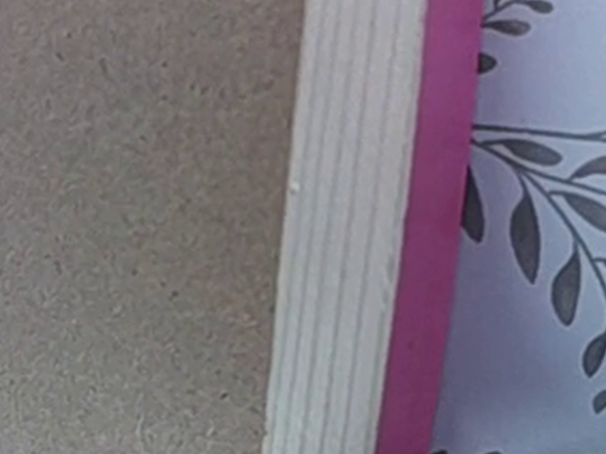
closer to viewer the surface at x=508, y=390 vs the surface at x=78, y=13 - The surface at x=508, y=390.
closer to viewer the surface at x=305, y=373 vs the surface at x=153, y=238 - The surface at x=305, y=373.
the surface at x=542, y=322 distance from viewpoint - 8.6 cm.
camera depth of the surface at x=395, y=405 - 8.0 cm.
